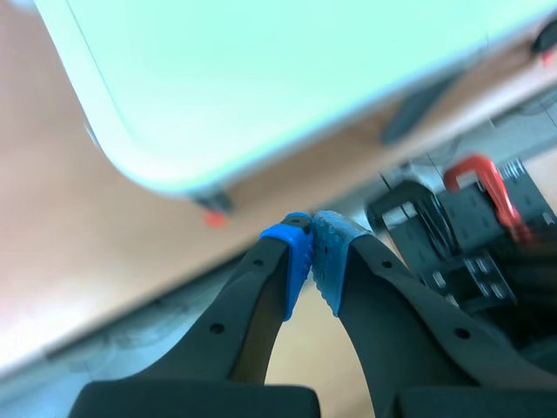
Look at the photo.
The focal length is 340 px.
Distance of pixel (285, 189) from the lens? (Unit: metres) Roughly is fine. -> Depth: 0.46 metres.
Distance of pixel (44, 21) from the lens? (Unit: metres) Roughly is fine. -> Depth: 0.25 metres.
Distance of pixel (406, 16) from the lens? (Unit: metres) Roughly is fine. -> Depth: 0.24 metres.
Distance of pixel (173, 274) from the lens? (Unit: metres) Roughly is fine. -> Depth: 0.44 metres.
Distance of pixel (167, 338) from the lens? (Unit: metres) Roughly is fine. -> Depth: 1.14 metres.
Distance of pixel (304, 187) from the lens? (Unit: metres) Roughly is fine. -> Depth: 0.46 metres.
